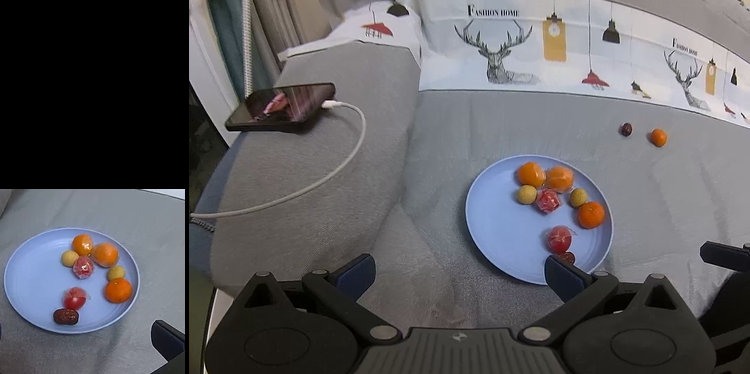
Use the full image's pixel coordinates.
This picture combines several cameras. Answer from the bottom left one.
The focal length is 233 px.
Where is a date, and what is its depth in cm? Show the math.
Location: (65, 317)
Edges: (53, 316), (78, 317)
Size in the image = √((78 − 53)² + (317 − 316)²) = 25 px
Real size ≈ 3.4 cm
Depth = focal length × real size ÷ size in the image = 233 × 3.4 ÷ 25 = 31.7 cm
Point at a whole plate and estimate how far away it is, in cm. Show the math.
Location: (32, 281)
Edges: (3, 280), (139, 280)
Size in the image = 139 − 3 = 136 px
Real size ≈ 19.7 cm
Depth = focal length × real size ÷ size in the image = 233 × 19.7 ÷ 136 = 33.8 cm
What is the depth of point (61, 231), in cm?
40.2
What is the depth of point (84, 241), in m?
0.374
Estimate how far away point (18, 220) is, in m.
0.462
